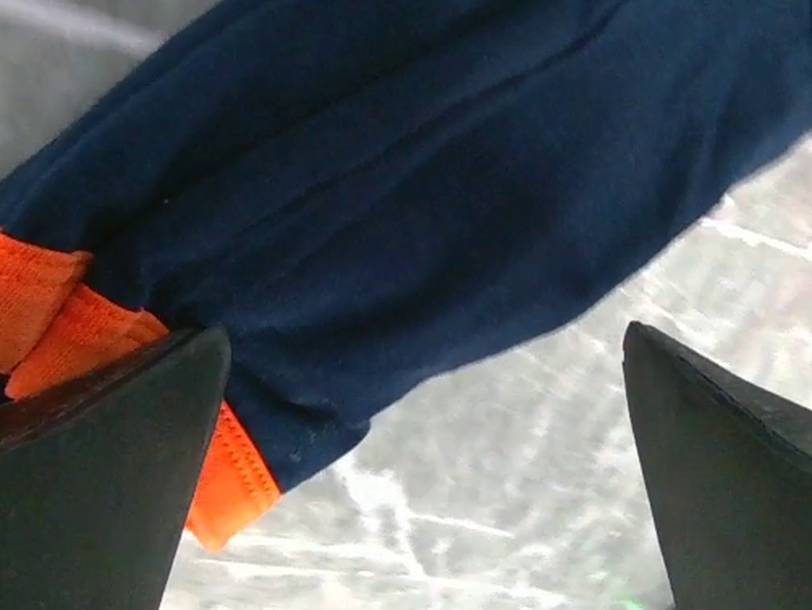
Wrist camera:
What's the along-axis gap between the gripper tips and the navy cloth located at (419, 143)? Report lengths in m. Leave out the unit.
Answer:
0.02
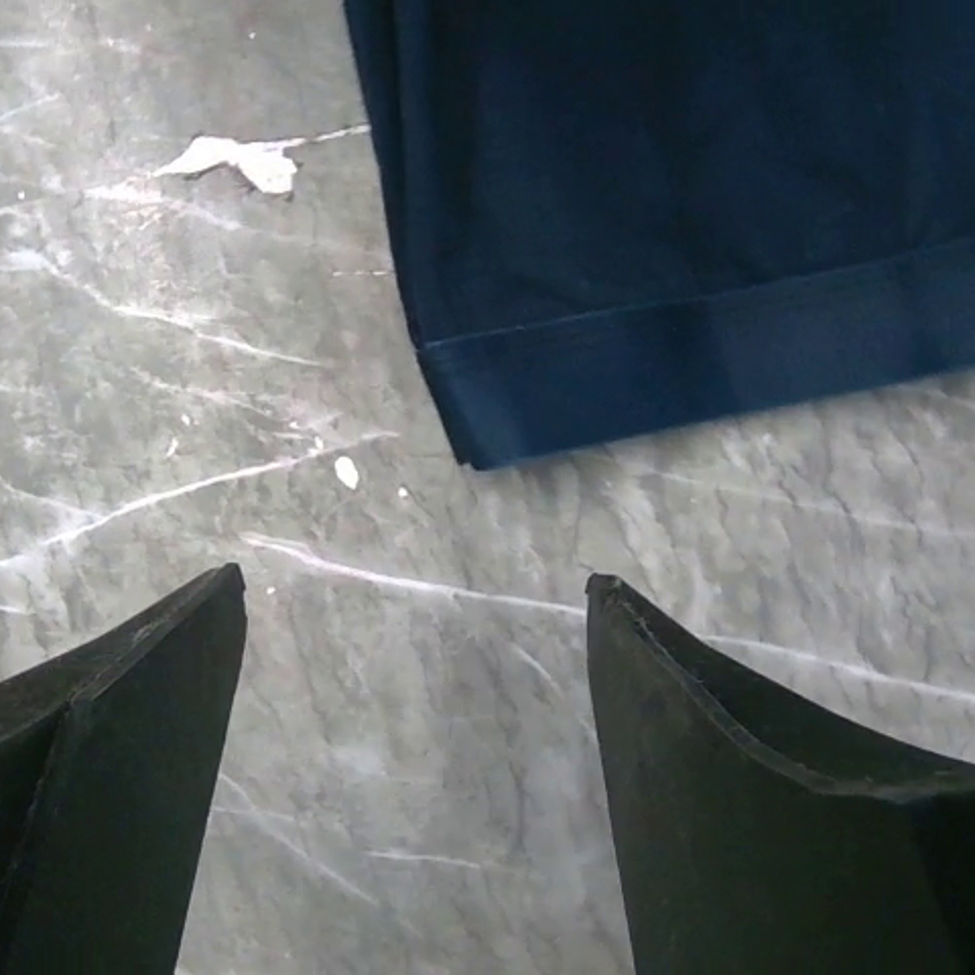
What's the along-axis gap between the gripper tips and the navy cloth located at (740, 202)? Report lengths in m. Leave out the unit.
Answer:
0.10
